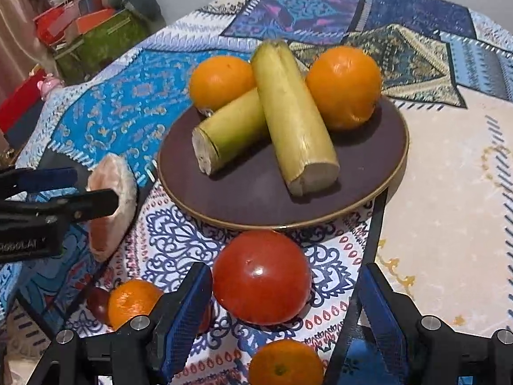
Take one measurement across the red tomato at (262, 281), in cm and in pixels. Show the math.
Actual size ~ 4.6 cm
Opposite edges: (262, 230), (262, 326)
Size in the image = 326 - 230 = 96 px
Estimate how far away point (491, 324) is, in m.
0.114
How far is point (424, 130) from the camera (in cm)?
20.8
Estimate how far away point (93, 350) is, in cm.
5.7
